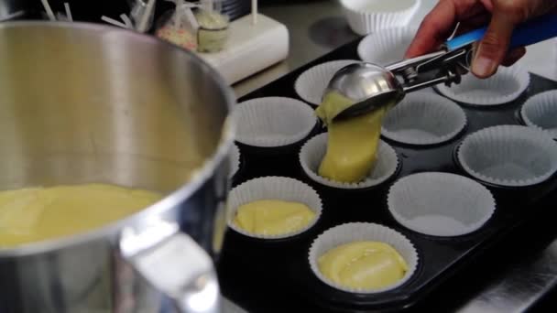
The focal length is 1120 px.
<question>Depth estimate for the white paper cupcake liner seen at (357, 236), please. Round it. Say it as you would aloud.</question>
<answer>seventy-four centimetres</answer>
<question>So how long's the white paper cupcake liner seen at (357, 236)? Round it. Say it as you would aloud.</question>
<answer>seven centimetres</answer>
